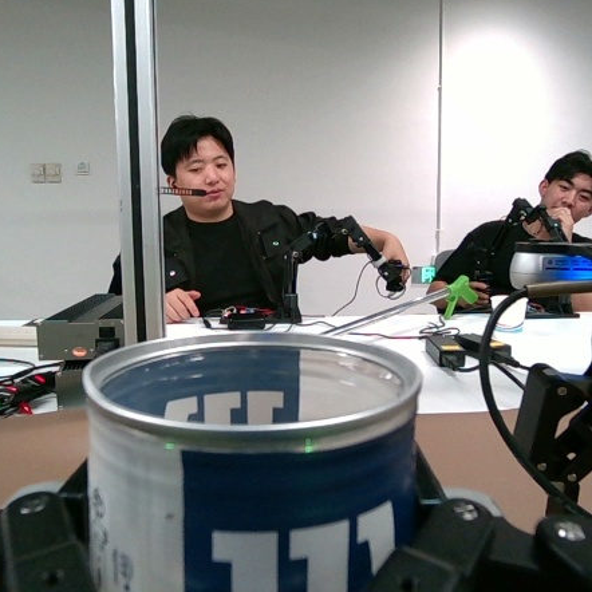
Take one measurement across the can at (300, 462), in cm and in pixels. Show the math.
Actual size ~ 6.7 cm
Opposite edges: (89, 462), (414, 462)
Size in the image = 414 - 89 = 325 px
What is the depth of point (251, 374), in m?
0.147
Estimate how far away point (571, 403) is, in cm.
27.1
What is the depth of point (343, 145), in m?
3.451
